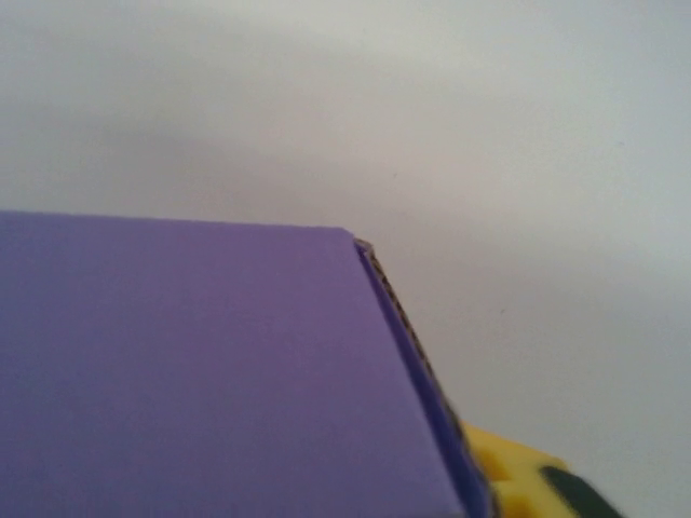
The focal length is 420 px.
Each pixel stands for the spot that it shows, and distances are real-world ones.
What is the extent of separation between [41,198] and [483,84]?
0.226 meters

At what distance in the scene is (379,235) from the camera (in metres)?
0.195

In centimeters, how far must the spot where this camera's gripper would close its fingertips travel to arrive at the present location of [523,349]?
12.6

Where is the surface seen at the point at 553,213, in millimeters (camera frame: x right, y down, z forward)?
(109, -24, 221)

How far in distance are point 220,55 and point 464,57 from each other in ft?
0.451

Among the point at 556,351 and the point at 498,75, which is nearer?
the point at 556,351

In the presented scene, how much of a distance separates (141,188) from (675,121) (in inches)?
12.36

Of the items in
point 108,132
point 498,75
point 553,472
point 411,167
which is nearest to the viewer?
point 553,472

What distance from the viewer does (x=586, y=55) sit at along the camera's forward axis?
0.882 feet

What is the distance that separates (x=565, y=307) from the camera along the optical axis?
20.4cm

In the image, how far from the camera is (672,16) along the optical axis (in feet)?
0.993

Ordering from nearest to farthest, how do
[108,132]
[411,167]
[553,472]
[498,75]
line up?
[553,472] → [108,132] → [411,167] → [498,75]

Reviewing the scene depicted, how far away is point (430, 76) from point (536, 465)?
0.710 feet

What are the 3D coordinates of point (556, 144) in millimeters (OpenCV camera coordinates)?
(119, -65, 238)

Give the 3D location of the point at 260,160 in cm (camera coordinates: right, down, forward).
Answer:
(-4.0, -4.5, 19.4)

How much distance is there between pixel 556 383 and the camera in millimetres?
190

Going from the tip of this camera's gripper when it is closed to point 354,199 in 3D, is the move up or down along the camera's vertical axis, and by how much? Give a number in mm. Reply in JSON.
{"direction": "up", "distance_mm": 64}

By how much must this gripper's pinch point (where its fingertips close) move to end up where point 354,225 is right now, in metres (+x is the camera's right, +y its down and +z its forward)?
(0.002, -0.051, 0.100)

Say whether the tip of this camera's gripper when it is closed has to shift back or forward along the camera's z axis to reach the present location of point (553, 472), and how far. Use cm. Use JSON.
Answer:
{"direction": "back", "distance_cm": 3.0}

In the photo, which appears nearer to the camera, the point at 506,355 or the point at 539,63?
the point at 506,355

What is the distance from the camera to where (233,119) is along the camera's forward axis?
198 mm

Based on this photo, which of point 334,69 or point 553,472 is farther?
point 334,69

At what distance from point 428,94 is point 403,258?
98 millimetres

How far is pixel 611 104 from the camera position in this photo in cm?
25.9

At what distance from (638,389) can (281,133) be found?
0.209 metres

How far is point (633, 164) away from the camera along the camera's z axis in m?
0.245

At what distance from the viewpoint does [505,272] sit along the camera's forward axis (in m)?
0.203
